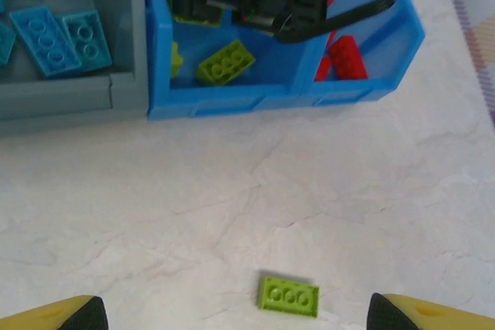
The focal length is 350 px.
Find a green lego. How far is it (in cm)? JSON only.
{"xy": [286, 296], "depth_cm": 34.0}
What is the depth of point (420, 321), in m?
0.071
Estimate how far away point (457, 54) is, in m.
0.607
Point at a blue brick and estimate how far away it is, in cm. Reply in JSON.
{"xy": [47, 42], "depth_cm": 29.8}
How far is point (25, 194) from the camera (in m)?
0.281
